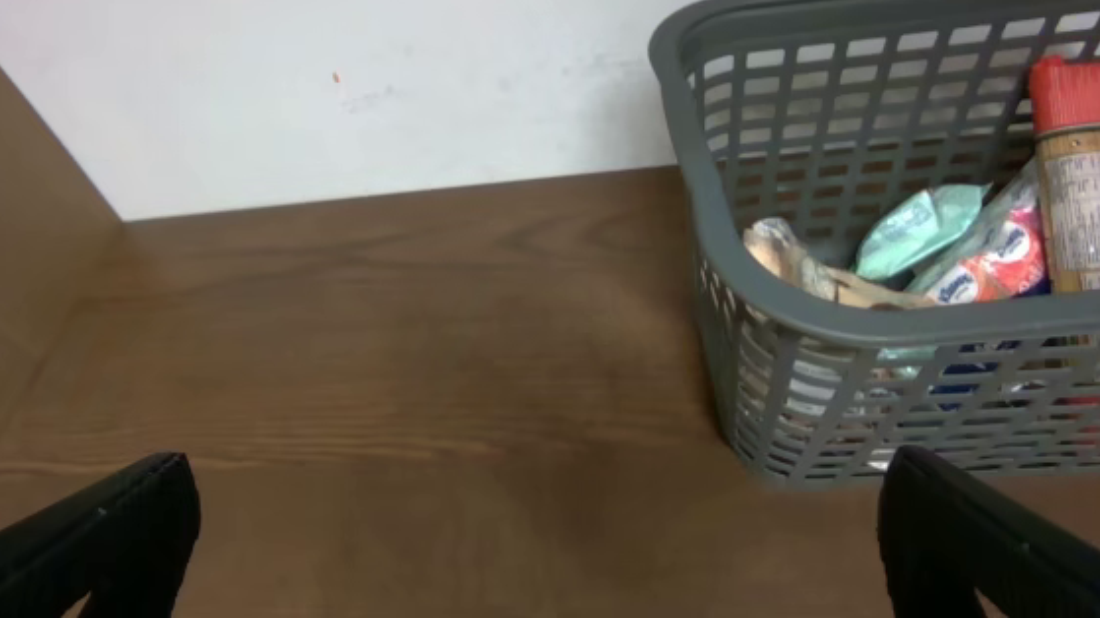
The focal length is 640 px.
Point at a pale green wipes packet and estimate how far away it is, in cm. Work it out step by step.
Position in the image: (923, 225)
Opposite edges: (903, 202), (936, 251)
Apparent size = sqrt((936 - 903)**2 + (251 - 202)**2) = 59 px
Real size ~ 4.7 cm
Distance = focal length * real size / apparent size = 640 * 4.7 / 59 = 51.0 cm
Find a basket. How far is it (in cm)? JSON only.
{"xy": [845, 89], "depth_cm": 48.2}
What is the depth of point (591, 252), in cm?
68.6
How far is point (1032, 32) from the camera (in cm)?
46.9
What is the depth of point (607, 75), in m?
0.67
